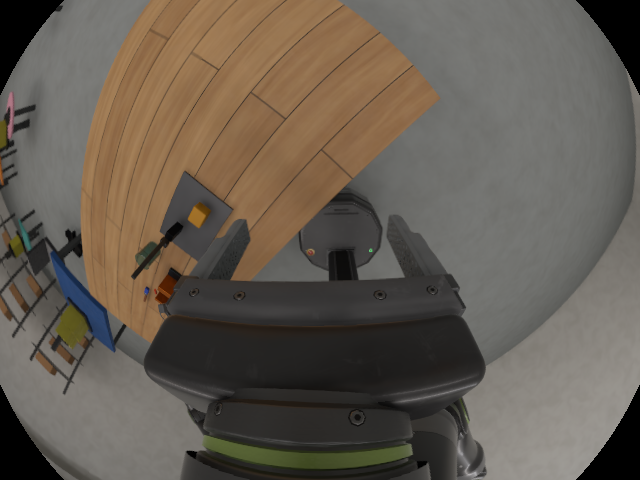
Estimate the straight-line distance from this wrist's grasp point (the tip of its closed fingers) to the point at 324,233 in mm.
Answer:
1069

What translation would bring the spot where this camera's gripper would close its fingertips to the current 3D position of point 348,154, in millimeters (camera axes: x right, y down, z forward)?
(75, -209, 345)

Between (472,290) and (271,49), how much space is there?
2.589 metres

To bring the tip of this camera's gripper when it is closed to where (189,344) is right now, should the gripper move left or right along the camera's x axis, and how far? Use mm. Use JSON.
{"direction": "left", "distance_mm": 38}

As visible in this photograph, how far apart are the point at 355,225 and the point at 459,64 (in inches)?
53.06

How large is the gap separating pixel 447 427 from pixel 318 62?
645 mm

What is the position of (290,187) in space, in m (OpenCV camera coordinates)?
(-0.080, -0.142, 0.558)

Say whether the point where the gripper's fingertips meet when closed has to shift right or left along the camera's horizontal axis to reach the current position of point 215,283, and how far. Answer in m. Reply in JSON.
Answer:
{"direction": "left", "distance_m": 0.040}

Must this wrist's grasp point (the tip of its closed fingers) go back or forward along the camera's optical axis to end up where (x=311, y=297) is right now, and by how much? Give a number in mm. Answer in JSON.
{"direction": "back", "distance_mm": 93}

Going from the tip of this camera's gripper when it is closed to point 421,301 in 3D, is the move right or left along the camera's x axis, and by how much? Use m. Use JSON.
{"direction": "right", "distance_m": 0.037}

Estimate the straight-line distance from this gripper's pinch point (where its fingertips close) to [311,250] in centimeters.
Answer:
112.8

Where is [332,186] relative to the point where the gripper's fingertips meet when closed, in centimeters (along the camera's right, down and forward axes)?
(3.6, -13.4, 39.2)

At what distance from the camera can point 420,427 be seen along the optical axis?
9.5cm

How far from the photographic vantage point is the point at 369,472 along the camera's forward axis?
0.022 meters

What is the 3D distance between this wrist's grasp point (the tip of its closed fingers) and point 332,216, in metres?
1.020

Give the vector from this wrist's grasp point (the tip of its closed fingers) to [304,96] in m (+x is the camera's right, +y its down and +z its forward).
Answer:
(-0.035, -0.338, 0.267)

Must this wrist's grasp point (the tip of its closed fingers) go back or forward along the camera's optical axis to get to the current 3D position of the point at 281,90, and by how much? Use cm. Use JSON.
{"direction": "forward", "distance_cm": 25.7}

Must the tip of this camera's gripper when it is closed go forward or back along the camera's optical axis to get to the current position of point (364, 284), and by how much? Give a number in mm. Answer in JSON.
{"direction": "back", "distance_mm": 88}

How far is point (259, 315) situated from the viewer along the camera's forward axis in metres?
0.064

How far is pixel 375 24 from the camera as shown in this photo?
0.761 m
